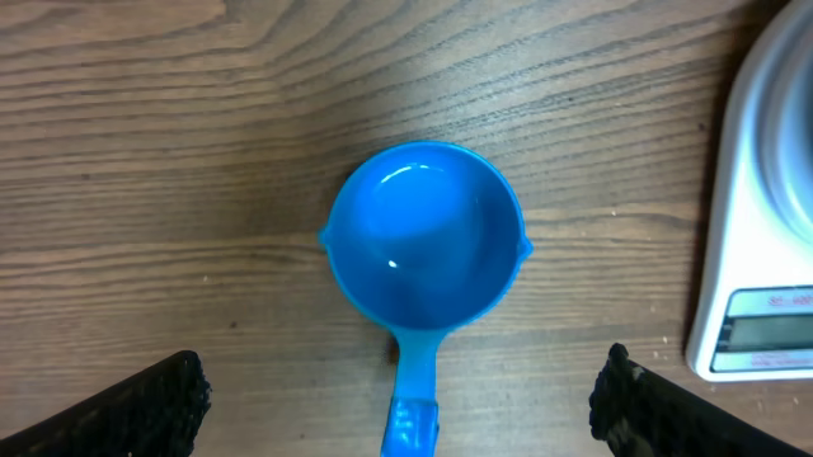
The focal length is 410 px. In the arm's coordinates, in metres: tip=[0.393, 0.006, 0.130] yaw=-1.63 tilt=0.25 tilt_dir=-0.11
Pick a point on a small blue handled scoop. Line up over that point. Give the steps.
Small blue handled scoop: at (424, 240)
Where the gripper would land: (402, 241)
Offset right in the picture ≈ 0.013 m
Offset up in the picture ≈ 0.001 m
Picture right, in the arm's axes = (cos(yaw), sin(yaw)) = (cos(-1.63), sin(-1.63)) = (-0.059, -0.998)
Picture up, in the arm's axes = (-sin(yaw), cos(yaw)) = (0.998, -0.059)
Move = offset right · picture right + offset up · picture up = 0.013 · (-0.059, -0.998) + 0.001 · (0.998, -0.059) = (0.000, -0.013) m
Target = tip + move = (0.393, 0.006) + (0.000, -0.013) = (0.393, -0.007) m
Length of the move = √(0.000² + (-0.013)²) = 0.013 m
Already lined up (within 0.02 m)? 0.013 < 0.02, so yes
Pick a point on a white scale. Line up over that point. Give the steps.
White scale: at (752, 330)
Where the gripper would land: (402, 241)
Offset right in the picture ≈ 0.195 m
Offset up in the picture ≈ -0.047 m
Picture right, in the arm's axes = (cos(yaw), sin(yaw)) = (cos(-1.63), sin(-1.63)) = (-0.059, -0.998)
Picture up, in the arm's axes = (-sin(yaw), cos(yaw)) = (0.998, -0.059)
Move = offset right · picture right + offset up · picture up = 0.195 · (-0.059, -0.998) + (-0.047) · (0.998, -0.059) = (-0.058, -0.192) m
Target = tip + move = (0.393, 0.006) + (-0.058, -0.192) = (0.335, -0.186) m
Length of the move = √((-0.058)² + (-0.192)²) = 0.201 m
Already lined up (within 0.02 m)? 0.201 ≥ 0.02, so no
